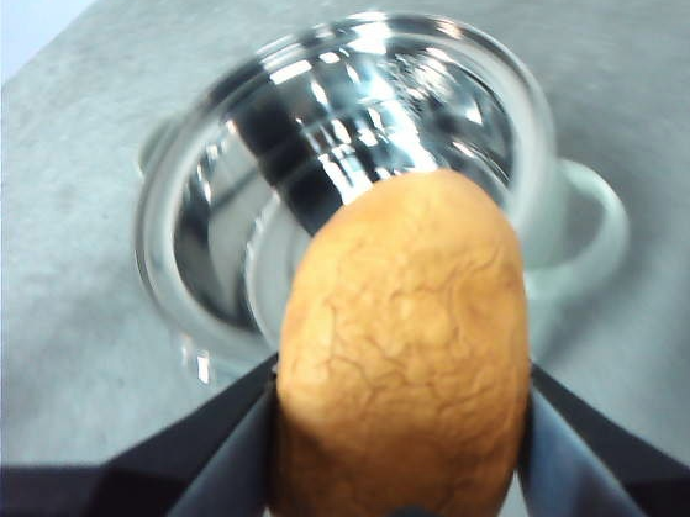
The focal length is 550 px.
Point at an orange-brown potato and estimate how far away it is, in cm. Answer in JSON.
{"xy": [404, 376], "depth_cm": 9.0}
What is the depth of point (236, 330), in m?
0.286
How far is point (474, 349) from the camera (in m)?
0.094
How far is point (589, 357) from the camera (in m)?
0.350
